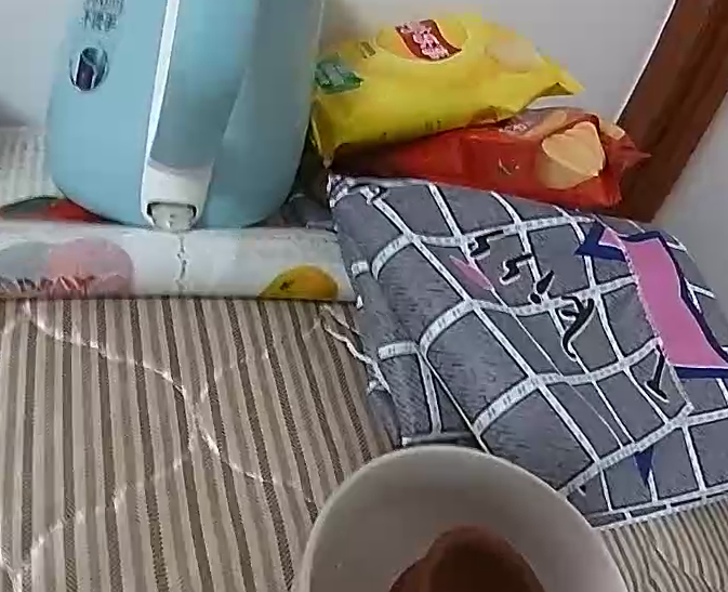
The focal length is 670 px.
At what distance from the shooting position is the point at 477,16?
43.6 cm

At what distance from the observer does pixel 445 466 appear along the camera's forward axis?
0.718 ft

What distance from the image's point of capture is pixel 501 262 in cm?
33.5

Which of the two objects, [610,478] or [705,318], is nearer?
[610,478]

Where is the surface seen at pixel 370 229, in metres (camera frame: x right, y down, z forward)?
(0.004, -0.030, 0.306)

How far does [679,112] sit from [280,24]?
16.52 inches

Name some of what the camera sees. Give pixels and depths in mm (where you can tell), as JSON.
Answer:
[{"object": "white bowl", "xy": [467, 508], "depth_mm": 224}, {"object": "light blue kettle", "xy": [192, 42], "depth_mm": 229}, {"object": "folded grey checked cloth", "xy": [552, 344]}]

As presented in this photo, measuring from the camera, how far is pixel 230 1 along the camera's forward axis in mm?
227

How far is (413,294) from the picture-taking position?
0.286 m

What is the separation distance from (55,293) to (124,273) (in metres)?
0.034

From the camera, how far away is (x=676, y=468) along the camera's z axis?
0.340 meters

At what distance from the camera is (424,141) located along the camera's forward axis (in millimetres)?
418

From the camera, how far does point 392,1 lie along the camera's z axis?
0.463 meters

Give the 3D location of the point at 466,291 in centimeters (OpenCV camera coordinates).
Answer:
(4.5, -0.3, 28.9)

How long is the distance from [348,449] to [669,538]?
188 mm

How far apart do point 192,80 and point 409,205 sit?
12.2cm

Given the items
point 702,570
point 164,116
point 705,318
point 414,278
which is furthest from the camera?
point 705,318

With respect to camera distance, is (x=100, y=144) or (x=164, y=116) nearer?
(x=164, y=116)
